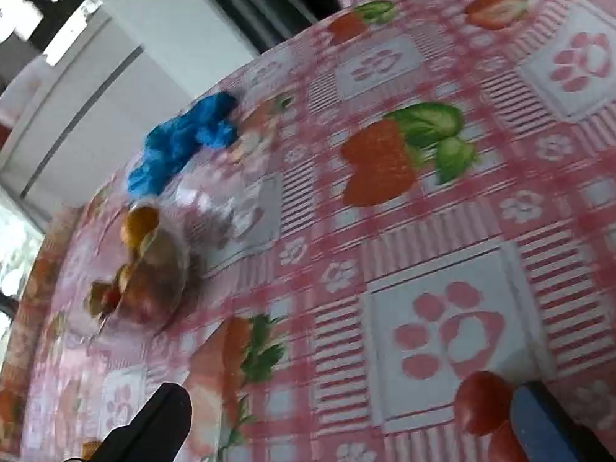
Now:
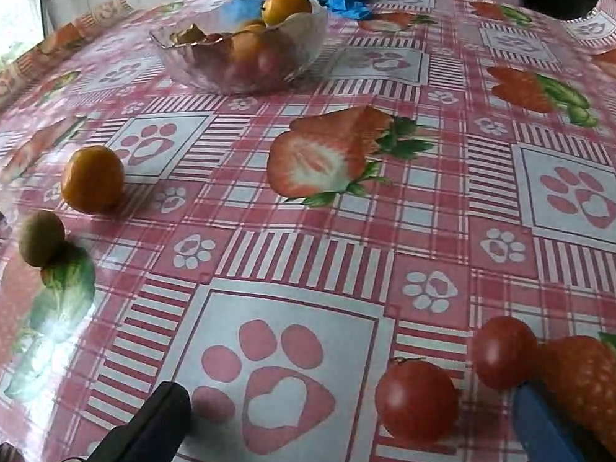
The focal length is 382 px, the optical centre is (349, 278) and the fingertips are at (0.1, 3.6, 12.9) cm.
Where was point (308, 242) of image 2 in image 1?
out of view
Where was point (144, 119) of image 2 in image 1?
[112, 379]
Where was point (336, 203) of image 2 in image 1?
[226, 460]
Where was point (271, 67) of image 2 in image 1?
[157, 305]
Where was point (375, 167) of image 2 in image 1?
[244, 405]
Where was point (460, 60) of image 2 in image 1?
[311, 158]
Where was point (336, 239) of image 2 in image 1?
out of view
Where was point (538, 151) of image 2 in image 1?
[392, 283]
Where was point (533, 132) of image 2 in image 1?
[387, 247]
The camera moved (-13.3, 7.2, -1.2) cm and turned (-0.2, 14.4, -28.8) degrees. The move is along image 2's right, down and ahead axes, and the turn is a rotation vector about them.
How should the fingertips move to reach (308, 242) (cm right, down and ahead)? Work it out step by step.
Same point in image 1: out of view, so can't triangulate
Depth ≈ 14.8 cm
Right of the camera = (x - centre x) * depth / focal length = (308 - 349) * 14.8 / 382 = -1.6 cm
Down from the camera = (y - centre y) * depth / focal length = (242 - 278) * 14.8 / 382 = -1.4 cm
From the fingertips = (right, down, depth) - fingertips = (-1.6, -1.4, 14.8) - (0.1, 3.6, 12.9) = (-1.7, -5.0, 1.9) cm
Between the fingers? no
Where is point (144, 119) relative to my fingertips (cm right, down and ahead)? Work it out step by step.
Same point in image 1: (112, 379)
Lens distortion: too large to triangulate
Depth ≈ 21.9 cm
Right of the camera ≈ -14.1 cm
Down from the camera ≈ -10.9 cm
From the fingertips = (right, down, depth) - fingertips = (-14.1, -10.9, 21.9) - (0.1, 3.6, 12.9) = (-14.2, -14.5, 9.0) cm
Between the fingers? no
